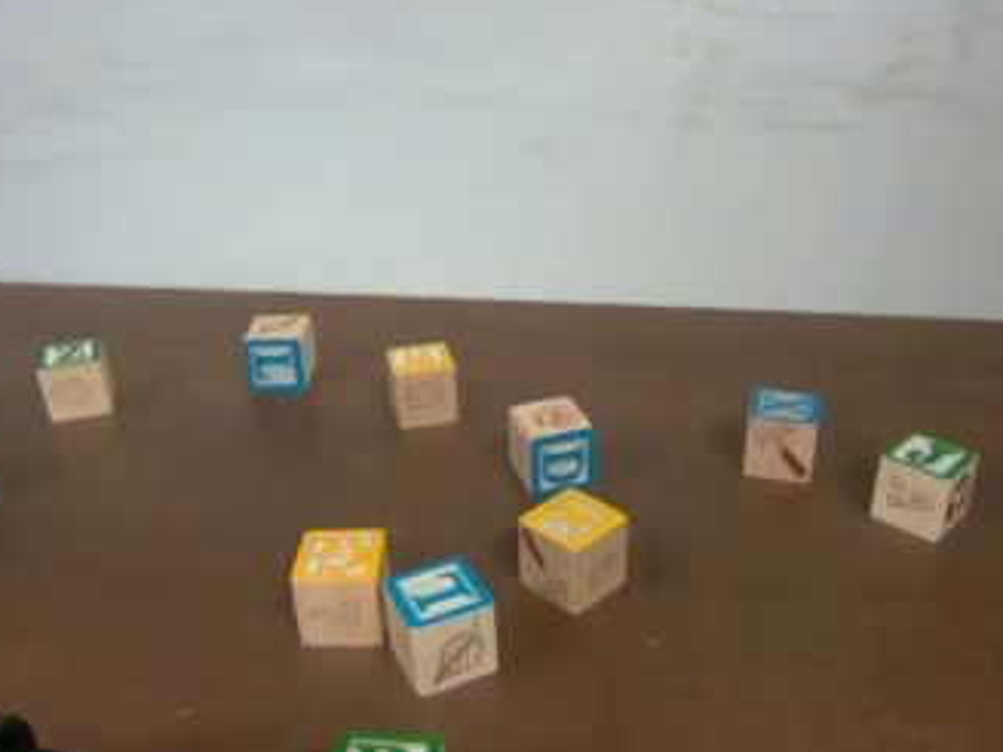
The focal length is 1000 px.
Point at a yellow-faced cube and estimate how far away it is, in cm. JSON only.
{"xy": [342, 554], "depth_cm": 35.9}
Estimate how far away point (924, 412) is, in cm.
50.2
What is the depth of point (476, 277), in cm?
63.2
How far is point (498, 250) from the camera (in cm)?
62.1
